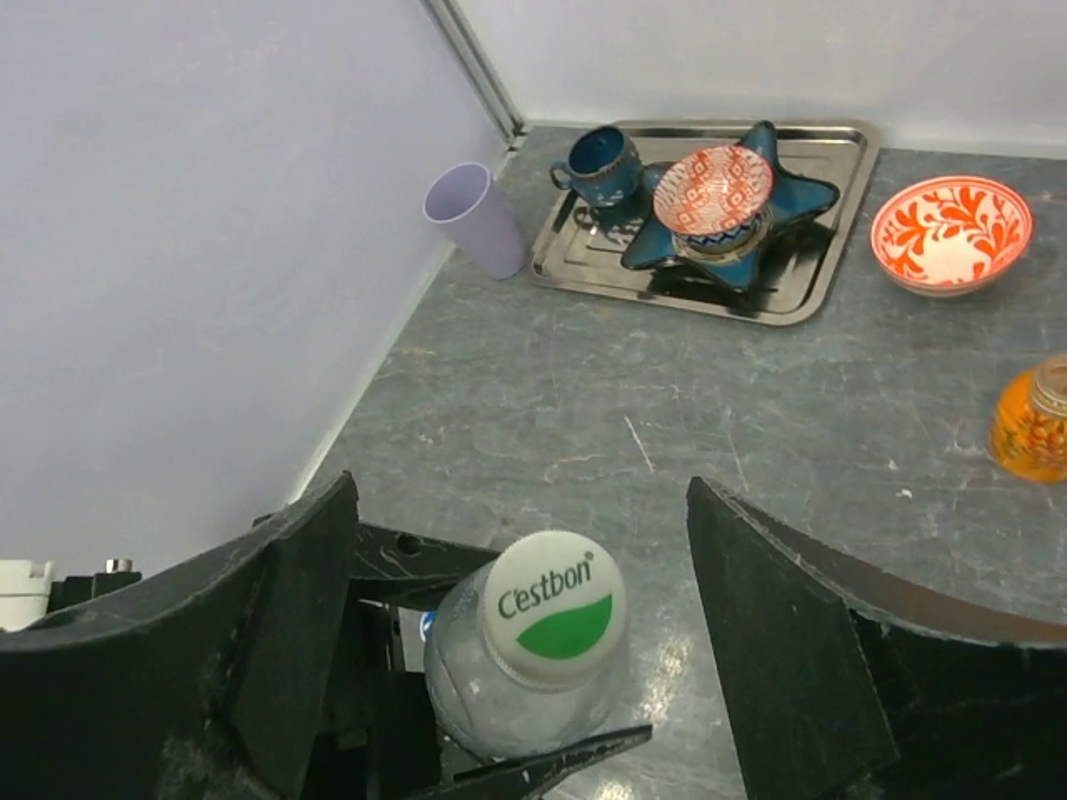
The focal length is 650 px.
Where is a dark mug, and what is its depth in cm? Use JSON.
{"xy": [602, 167], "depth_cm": 74.4}
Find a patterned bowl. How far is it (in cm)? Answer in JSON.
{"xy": [951, 234], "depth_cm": 57.5}
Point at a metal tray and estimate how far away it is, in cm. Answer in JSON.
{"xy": [576, 259], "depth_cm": 78.2}
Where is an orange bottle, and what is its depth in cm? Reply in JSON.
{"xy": [1027, 437], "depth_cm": 43.8}
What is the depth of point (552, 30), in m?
0.799
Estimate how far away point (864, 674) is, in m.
0.071
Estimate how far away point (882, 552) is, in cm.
50.5
